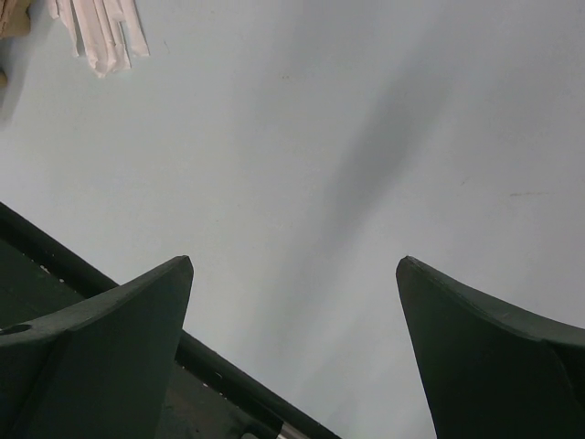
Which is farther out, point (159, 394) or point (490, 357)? Point (159, 394) is the more distant one.
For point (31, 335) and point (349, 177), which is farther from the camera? Looks like point (349, 177).
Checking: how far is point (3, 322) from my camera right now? It's roughly 0.457 meters from the lens.
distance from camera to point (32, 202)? Close to 0.412 meters.
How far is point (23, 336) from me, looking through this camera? It's roughly 0.069 meters from the lens.
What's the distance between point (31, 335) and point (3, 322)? Just about 0.518 meters.
